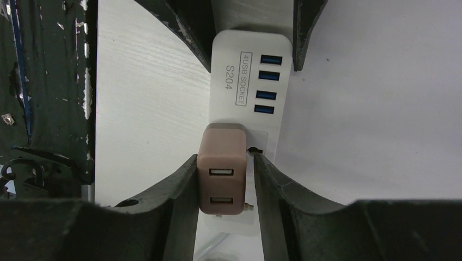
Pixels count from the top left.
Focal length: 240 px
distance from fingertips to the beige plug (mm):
31
